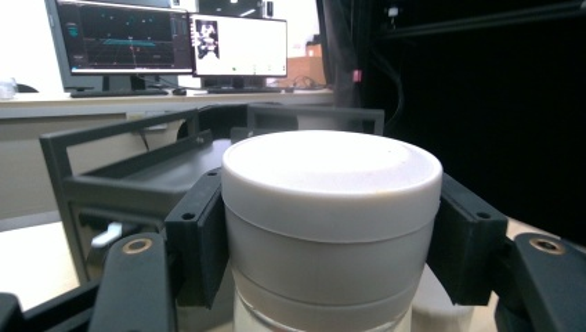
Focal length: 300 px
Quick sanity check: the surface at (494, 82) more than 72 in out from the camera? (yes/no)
no

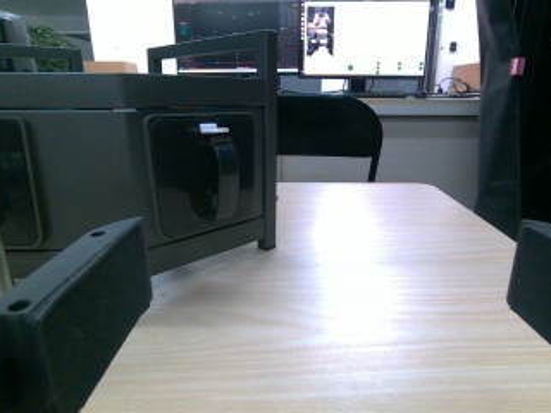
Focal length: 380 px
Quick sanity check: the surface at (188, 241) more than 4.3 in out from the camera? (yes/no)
yes

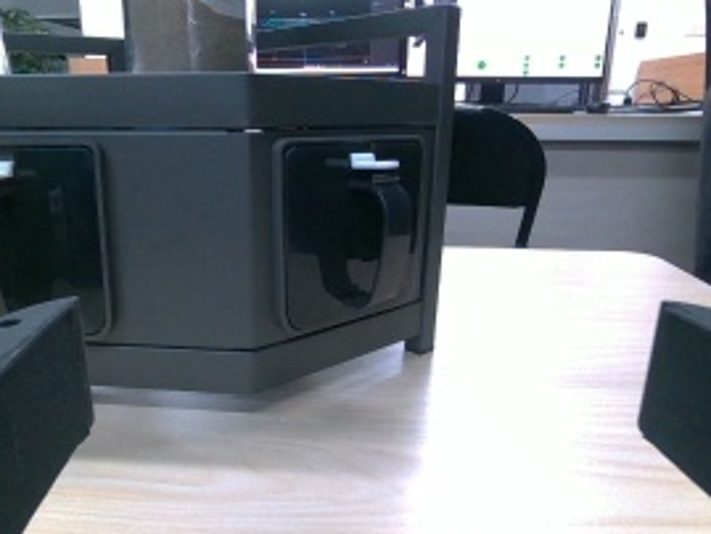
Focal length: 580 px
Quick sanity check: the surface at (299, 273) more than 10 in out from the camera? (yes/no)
no

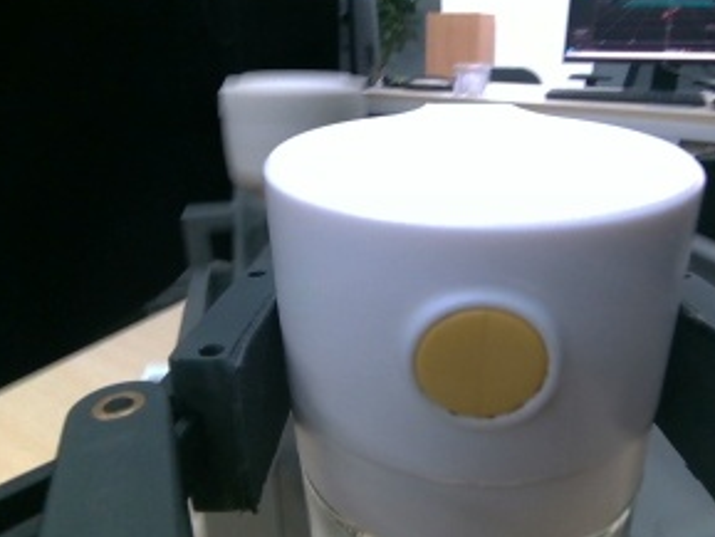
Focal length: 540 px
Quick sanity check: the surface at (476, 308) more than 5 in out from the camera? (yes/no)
no

